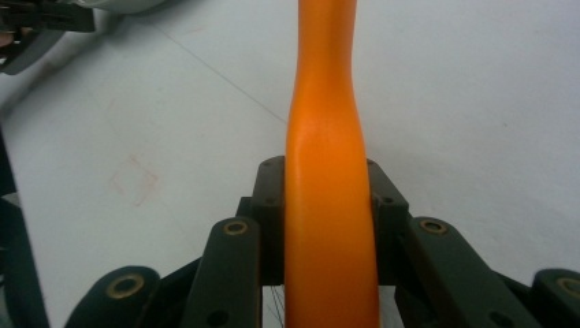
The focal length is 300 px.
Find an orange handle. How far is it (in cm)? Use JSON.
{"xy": [331, 290], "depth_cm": 7.0}
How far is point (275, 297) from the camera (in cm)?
13.8
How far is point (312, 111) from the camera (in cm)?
8.8
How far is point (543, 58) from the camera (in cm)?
14.0
